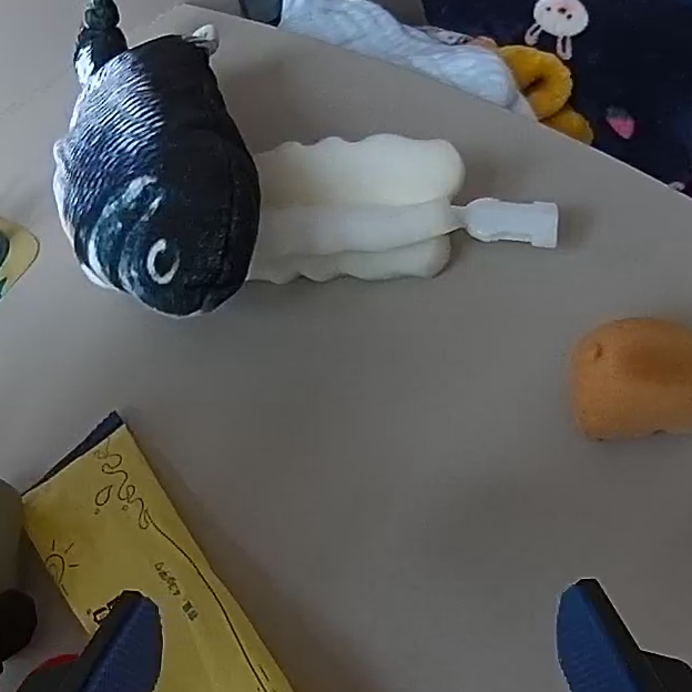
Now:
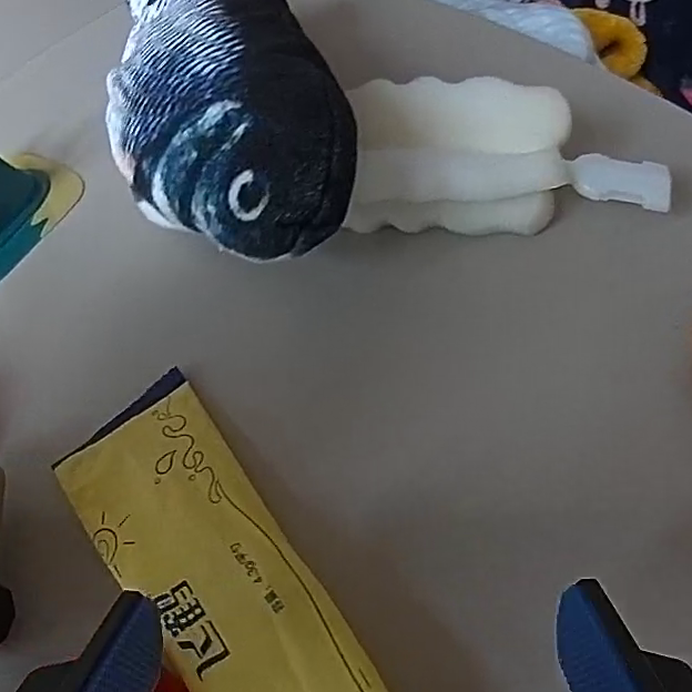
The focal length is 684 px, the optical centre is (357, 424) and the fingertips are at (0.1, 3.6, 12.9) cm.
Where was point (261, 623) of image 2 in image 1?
[179, 629]
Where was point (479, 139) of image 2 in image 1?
[377, 193]
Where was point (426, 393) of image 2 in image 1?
[328, 426]
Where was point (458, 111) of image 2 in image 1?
[358, 168]
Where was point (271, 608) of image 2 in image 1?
[187, 616]
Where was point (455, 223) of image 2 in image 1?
[359, 271]
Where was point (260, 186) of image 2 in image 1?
[171, 254]
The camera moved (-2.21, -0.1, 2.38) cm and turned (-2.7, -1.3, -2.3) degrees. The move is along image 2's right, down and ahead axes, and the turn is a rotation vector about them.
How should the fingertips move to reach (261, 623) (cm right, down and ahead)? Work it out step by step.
Match in image 1: (179, 629)
Lens distortion: too large to triangulate
Depth ~ 14.2 cm
Right of the camera ~ -2.1 cm
Down from the camera ~ 4.3 cm
From the fingertips = (right, down, depth) - fingertips = (-2.1, 4.3, 14.2) - (0.1, 3.6, 12.9) = (-2.2, 0.7, 1.3) cm
Would closing now pinch that exact spot? maybe
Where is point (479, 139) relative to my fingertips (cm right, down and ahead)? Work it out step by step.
Match in image 1: (377, 193)
Lens distortion: too large to triangulate
Depth ~ 18.8 cm
Right of the camera ~ 3.6 cm
Down from the camera ~ -8.5 cm
From the fingertips = (right, down, depth) - fingertips = (3.6, -8.5, 18.8) - (0.1, 3.6, 12.9) = (3.5, -12.1, 5.9) cm
Would closing now pinch that exact spot? no
